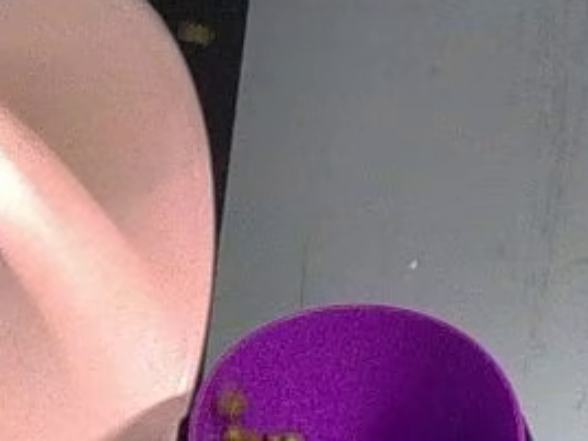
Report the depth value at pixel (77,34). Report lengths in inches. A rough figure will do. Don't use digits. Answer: Seven inches.
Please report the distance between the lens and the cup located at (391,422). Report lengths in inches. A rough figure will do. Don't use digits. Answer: Six inches.
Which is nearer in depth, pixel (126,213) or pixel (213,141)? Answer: Pixel (126,213).
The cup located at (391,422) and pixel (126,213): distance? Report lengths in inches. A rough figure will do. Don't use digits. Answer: Four inches.
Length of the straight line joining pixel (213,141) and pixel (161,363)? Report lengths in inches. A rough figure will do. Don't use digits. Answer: Eight inches.
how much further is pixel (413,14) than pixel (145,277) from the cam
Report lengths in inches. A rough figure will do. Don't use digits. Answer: Nineteen inches.
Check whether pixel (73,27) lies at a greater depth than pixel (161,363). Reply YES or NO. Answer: NO.
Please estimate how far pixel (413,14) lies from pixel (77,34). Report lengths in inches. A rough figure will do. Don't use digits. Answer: Twenty-two inches.
